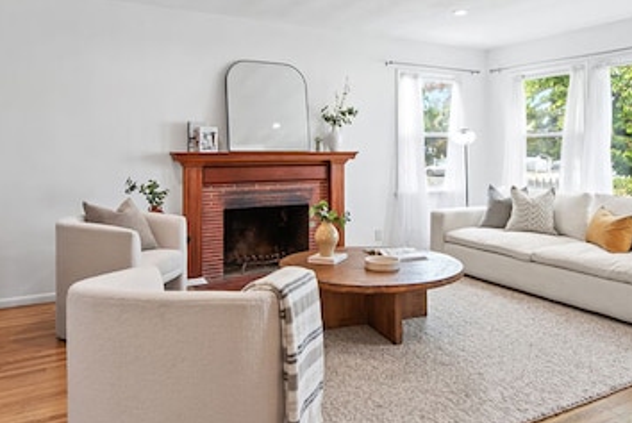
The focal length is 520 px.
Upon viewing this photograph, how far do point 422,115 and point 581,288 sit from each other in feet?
8.82

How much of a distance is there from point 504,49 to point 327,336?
170 inches

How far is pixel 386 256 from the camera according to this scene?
350cm

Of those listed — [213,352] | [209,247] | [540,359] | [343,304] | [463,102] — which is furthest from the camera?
[463,102]

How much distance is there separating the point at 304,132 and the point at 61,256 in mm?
2495

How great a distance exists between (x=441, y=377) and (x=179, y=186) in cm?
280

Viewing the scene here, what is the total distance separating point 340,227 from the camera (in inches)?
199

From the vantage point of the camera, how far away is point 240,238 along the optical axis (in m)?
5.14

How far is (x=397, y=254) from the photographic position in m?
3.69

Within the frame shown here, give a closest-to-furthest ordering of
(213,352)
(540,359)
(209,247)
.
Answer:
1. (213,352)
2. (540,359)
3. (209,247)

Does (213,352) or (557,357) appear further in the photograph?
(557,357)

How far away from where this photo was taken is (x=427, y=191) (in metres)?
5.89

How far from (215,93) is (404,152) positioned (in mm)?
2172

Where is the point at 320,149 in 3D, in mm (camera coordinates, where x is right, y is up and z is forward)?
(54, 644, 5202)

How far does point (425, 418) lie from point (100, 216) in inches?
91.3

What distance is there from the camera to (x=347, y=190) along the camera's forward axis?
5.50 m

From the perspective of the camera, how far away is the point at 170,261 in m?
3.40

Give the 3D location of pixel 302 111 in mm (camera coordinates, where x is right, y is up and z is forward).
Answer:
(-124, 995, 5044)

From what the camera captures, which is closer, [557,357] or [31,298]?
[557,357]

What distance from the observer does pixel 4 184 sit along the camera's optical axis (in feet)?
13.1

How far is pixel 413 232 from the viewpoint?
571 cm

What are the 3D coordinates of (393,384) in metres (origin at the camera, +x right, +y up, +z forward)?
(0.40, -0.86, 2.71)

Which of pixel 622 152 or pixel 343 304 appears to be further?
pixel 622 152
